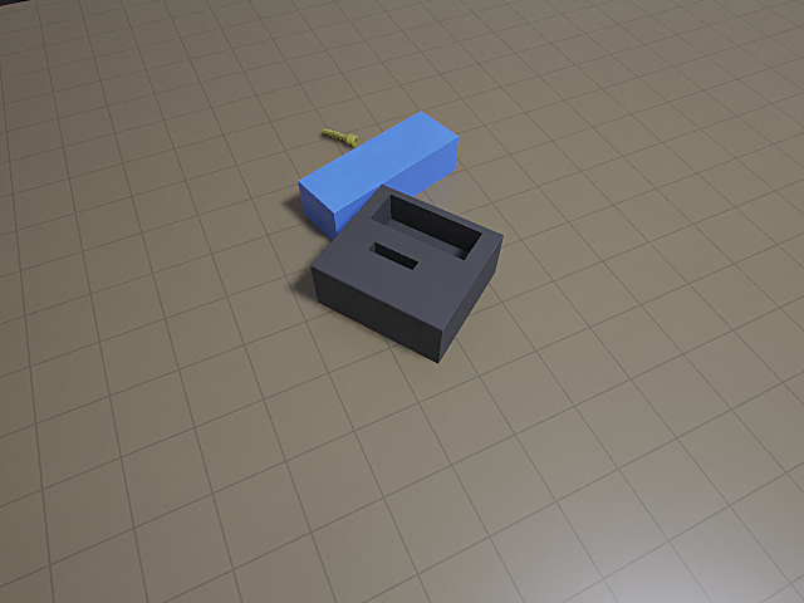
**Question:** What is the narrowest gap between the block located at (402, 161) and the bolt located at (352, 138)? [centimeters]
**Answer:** 3

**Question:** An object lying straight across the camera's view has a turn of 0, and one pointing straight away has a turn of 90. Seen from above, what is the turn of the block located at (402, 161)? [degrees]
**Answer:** 42

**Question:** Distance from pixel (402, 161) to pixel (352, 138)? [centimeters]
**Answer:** 7

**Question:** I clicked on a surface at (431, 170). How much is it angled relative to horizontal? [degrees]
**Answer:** 90

